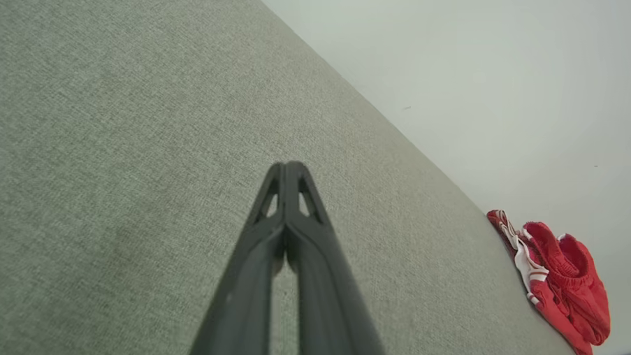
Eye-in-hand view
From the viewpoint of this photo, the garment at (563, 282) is 20 inches away.
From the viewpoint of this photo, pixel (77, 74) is 6 inches away.
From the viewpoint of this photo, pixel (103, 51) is 7 inches away.
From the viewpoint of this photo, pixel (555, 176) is 29 inches away.
